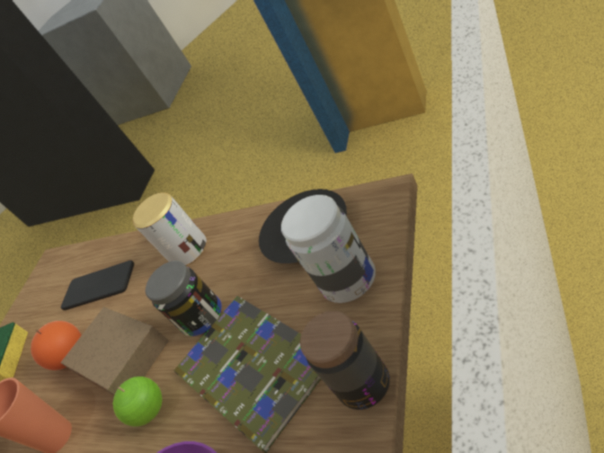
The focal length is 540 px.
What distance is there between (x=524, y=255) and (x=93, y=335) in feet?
2.112

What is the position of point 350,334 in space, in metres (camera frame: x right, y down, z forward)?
(0.047, 0.106, 0.532)

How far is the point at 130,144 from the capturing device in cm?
258.1

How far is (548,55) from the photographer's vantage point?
196.8 centimetres

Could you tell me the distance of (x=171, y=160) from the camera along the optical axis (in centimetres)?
270.7

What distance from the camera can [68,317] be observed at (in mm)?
951

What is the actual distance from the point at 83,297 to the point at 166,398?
1.070 ft

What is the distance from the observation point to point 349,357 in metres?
0.534

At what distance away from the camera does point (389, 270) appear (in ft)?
2.317

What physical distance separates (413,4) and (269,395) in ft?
8.083

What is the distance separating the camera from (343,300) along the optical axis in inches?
27.29

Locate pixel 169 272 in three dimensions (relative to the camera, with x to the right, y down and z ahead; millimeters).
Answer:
(-183, 64, 746)

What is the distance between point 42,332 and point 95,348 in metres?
0.104

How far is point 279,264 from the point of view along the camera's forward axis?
0.804 m

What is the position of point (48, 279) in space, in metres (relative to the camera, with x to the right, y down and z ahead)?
(-0.505, 0.105, 1.070)

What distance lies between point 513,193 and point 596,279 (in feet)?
3.523

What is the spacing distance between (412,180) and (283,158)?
1.508 metres

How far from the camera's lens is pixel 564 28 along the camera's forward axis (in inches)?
79.97
